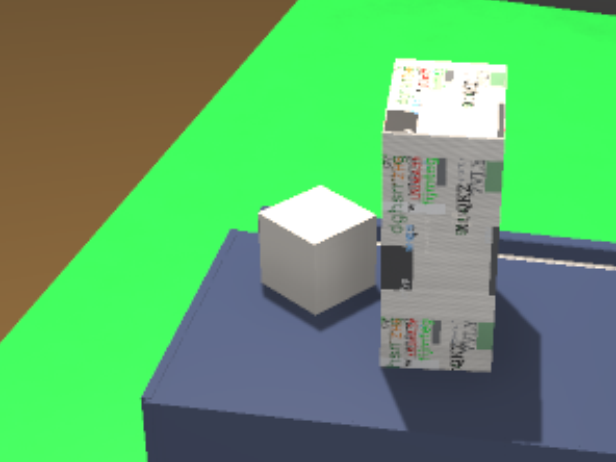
Query: Guess how far the cube at x=317, y=248 is from the lens.
Result: I'd say 36.6 inches.
Query: Estimate the distance between the camera and the box at x=442, y=213.
Result: It's about 33.1 inches away.
Query: How far are the point at x=392, y=148 and the cube at x=317, y=248 from each other?
Result: About 5.0 inches, straight-line.
Query: please estimate depth for the point at x=392, y=148
Result: About 32.4 inches from the camera.
Query: Where along the depth axis is the point at x=252, y=211, counting from the camera?
Result: 61.9 inches or so.
Query: Is the point at x=371, y=140 nearer to the point the photo was taken from than the point at x=427, y=144? Answer yes or no.
Result: no
Query: Please estimate how far the box at x=442, y=213 lies from the point at x=465, y=334.
Result: Roughly 3.4 inches in a straight line.
Query: distance camera the point at x=234, y=446
Result: 34.8 inches, roughly.
